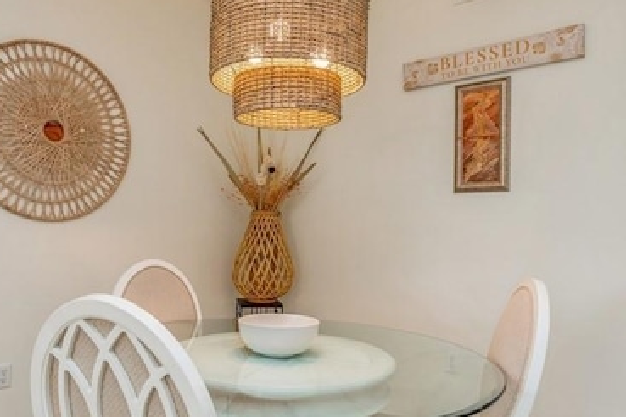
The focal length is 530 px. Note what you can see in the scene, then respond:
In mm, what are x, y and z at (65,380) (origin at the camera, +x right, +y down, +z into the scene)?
(-486, 337, 994)

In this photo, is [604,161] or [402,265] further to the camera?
[402,265]

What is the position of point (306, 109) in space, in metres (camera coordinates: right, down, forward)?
(-0.03, -0.30, 1.65)

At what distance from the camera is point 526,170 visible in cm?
250

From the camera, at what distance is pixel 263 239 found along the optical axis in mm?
2922

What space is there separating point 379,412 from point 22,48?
7.05 ft

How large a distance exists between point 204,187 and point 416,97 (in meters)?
1.31

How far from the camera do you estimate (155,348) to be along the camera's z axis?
2.79 ft

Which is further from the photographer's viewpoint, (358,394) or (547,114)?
(547,114)

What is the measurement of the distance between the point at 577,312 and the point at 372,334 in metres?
0.93

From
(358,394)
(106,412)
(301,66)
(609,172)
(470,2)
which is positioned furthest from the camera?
(470,2)

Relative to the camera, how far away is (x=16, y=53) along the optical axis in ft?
7.50

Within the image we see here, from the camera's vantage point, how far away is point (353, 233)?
3.05m

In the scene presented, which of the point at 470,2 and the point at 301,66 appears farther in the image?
the point at 470,2

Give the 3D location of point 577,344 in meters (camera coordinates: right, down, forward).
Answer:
(1.12, 0.59, 2.34)

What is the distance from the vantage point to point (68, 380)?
1000 mm

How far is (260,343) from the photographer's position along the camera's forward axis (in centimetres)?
155

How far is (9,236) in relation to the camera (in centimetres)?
226

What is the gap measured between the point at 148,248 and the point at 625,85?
2.33 metres

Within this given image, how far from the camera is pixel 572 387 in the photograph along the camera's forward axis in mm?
2344

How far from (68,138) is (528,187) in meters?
2.12

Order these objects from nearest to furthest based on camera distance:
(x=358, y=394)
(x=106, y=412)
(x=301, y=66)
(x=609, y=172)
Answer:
1. (x=106, y=412)
2. (x=358, y=394)
3. (x=301, y=66)
4. (x=609, y=172)

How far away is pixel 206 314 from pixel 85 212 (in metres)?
0.99
